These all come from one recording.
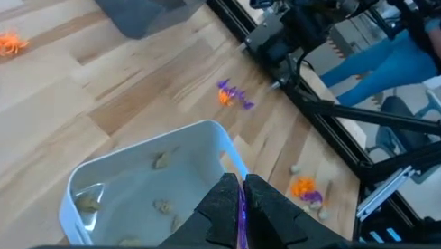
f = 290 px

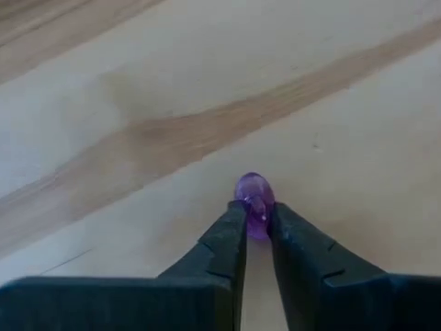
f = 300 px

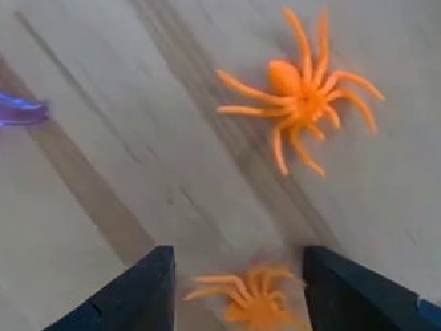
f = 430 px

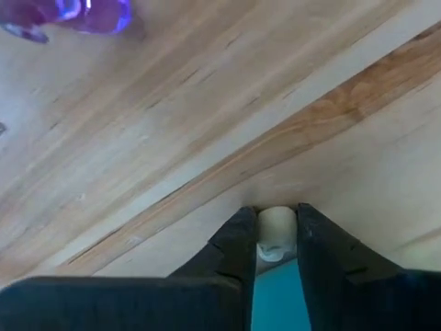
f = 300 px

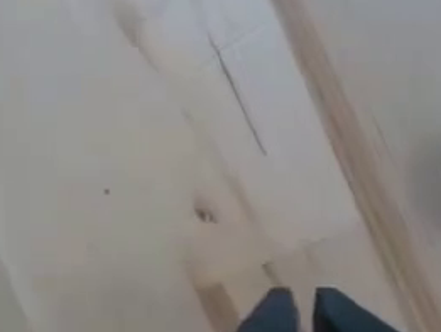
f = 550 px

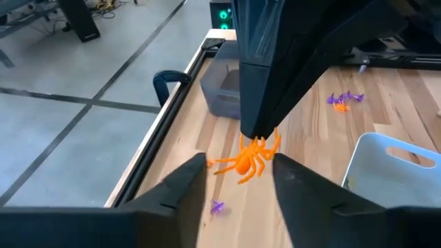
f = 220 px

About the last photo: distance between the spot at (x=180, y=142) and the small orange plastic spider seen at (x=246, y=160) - 14 inches.
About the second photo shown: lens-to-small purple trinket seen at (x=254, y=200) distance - 3 inches.
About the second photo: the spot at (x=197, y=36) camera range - 3 inches.
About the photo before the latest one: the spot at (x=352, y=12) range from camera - 5 inches.
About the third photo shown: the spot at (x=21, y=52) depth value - 4 inches.
